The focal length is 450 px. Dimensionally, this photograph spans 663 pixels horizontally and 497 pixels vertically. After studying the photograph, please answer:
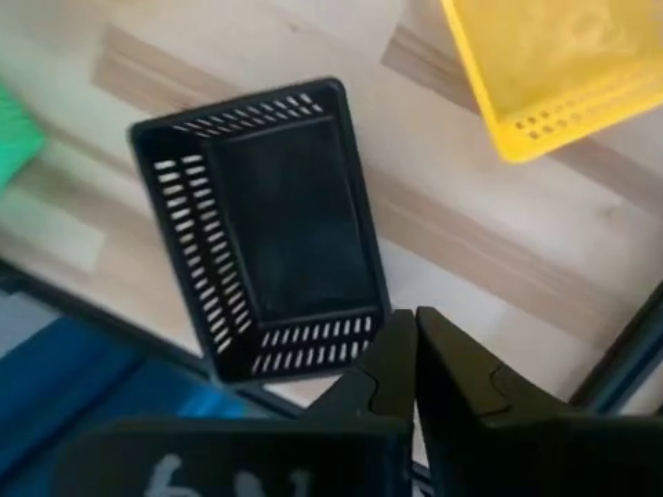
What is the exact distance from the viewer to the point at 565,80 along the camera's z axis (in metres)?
0.237

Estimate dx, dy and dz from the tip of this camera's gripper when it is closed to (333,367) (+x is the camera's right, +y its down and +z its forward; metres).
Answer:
(-0.018, 0.055, 0.168)

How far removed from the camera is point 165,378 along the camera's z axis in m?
0.349

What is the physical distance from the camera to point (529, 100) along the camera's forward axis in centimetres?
24.3

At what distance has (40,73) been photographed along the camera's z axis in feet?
0.938

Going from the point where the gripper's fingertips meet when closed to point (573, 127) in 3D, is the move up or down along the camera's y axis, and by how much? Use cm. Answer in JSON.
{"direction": "up", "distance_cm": 7.5}

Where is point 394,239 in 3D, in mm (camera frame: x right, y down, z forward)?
(41, -6, 283)

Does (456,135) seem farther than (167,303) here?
No

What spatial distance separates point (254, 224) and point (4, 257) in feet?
0.604

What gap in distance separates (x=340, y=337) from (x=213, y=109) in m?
0.156

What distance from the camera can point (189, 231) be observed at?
0.886 ft

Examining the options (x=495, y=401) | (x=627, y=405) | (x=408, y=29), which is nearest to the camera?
(x=495, y=401)

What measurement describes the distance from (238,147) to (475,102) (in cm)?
14.5

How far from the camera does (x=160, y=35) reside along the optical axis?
268 millimetres

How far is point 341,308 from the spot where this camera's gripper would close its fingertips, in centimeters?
19.8

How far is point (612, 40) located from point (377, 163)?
0.475 feet

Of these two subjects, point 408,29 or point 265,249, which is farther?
point 265,249

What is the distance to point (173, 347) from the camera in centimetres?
33.4

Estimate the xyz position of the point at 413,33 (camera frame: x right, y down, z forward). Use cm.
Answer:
(4.6, -12.0, 24.6)

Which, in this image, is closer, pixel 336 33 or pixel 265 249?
pixel 336 33

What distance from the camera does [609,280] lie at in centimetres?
26.9

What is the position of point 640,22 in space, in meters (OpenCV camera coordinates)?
(0.163, -0.120, 0.220)

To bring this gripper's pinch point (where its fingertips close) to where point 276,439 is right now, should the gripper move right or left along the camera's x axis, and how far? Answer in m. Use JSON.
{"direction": "left", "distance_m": 0.024}

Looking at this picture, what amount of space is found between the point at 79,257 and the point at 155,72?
13.9 centimetres

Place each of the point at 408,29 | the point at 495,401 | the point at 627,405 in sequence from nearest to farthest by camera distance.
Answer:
the point at 495,401 < the point at 408,29 < the point at 627,405

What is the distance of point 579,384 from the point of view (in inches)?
11.53

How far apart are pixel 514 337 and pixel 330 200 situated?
154mm
